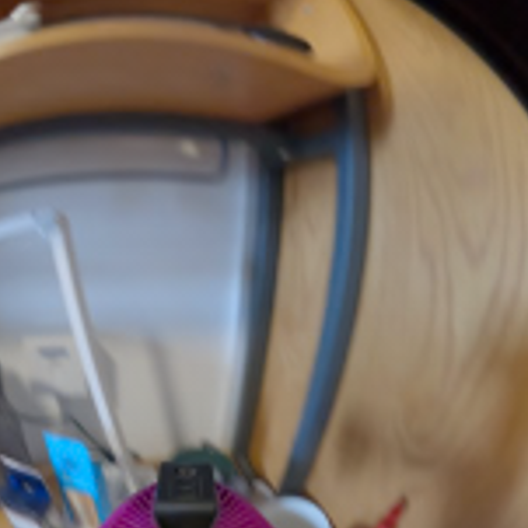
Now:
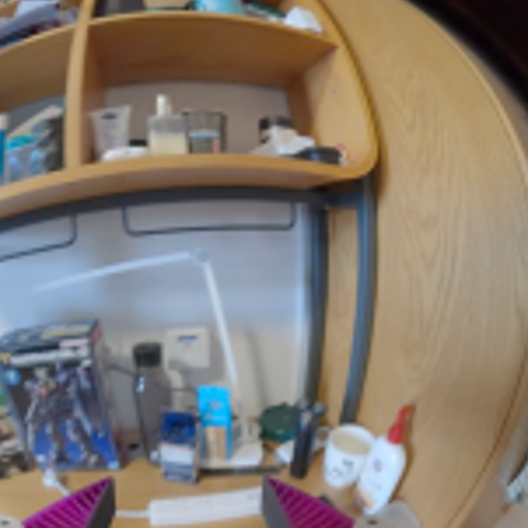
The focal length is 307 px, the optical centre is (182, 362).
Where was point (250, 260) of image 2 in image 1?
[160, 238]
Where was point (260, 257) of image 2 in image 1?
[177, 233]
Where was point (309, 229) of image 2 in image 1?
[256, 193]
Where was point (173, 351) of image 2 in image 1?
[35, 370]
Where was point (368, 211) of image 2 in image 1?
[356, 157]
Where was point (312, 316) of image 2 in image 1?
[252, 326]
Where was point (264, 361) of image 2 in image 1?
[177, 386]
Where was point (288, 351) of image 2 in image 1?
[214, 373]
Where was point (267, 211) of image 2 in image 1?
[193, 168]
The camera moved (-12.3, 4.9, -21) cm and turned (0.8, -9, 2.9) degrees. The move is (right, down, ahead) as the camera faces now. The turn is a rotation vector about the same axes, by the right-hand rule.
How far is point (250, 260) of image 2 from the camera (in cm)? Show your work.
In image 1: (160, 238)
Lens distortion: too large to triangulate
Estimated depth ~ 63.3 cm
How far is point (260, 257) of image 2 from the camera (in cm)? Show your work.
In image 1: (177, 233)
Lens distortion: too large to triangulate
Estimated depth ~ 63.1 cm
